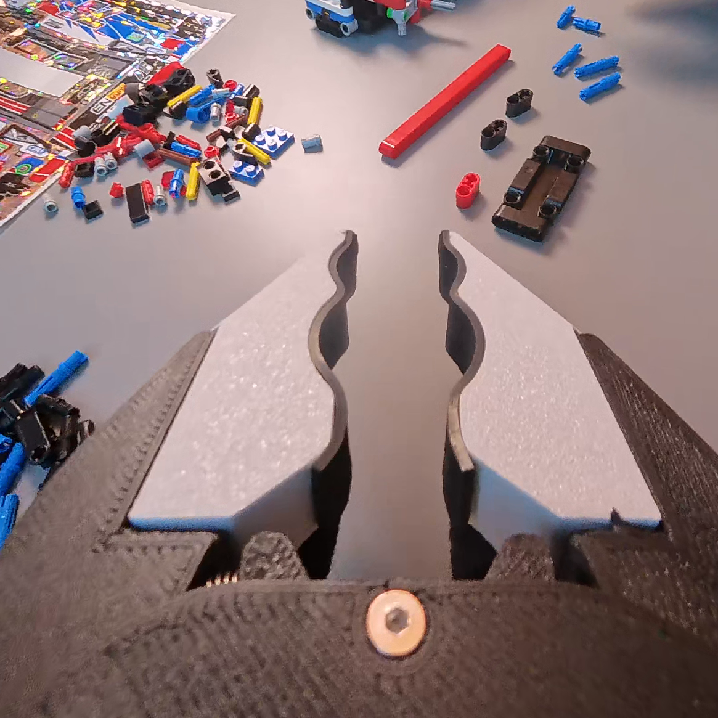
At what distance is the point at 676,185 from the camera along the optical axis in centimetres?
19.8

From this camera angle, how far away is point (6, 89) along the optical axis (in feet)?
0.961

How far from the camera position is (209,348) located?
0.310 ft

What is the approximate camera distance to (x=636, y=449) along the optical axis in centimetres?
7.3

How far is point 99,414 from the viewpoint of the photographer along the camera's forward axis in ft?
0.641

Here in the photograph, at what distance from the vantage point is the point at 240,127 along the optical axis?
25.4cm

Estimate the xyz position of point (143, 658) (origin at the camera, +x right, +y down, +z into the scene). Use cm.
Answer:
(-2.0, 2.7, 5.4)

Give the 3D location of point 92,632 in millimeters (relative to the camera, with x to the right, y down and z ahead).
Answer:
(-28, 28, 61)

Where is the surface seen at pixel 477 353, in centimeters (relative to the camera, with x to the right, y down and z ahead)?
(2.3, -0.2, 9.3)

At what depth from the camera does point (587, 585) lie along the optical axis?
0.063 m

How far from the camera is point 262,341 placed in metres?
0.095

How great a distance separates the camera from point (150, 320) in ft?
0.690
